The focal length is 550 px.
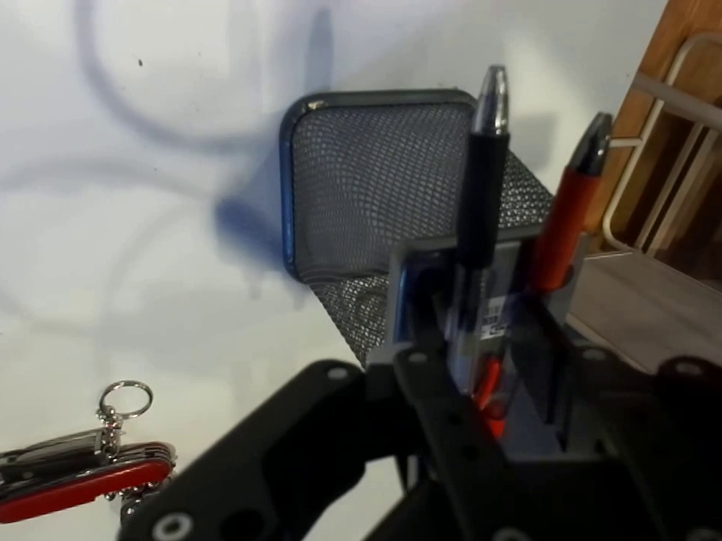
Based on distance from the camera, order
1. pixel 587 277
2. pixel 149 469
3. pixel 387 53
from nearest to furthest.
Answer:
1. pixel 387 53
2. pixel 149 469
3. pixel 587 277

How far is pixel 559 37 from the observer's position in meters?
0.257

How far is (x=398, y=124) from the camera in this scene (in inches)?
9.74

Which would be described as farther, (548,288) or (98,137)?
(98,137)

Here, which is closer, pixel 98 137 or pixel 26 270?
pixel 98 137

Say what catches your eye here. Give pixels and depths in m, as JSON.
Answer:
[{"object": "black pen", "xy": [481, 200], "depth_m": 0.148}, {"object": "red pen", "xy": [560, 229], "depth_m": 0.157}]

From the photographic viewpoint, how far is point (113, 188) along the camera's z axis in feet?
0.769

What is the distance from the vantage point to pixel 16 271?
24.2 centimetres

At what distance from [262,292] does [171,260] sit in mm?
49

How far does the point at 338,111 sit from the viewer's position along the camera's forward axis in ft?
0.779

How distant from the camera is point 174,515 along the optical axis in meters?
0.083

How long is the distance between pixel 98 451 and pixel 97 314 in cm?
8.2

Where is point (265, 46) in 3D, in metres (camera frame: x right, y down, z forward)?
(-0.038, -0.089, 0.221)

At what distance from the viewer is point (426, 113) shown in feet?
0.818

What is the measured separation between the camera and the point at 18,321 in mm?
255

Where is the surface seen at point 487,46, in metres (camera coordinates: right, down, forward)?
(0.057, -0.101, 0.249)

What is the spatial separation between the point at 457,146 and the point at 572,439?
171 mm

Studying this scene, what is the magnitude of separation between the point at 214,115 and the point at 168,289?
9.0 centimetres
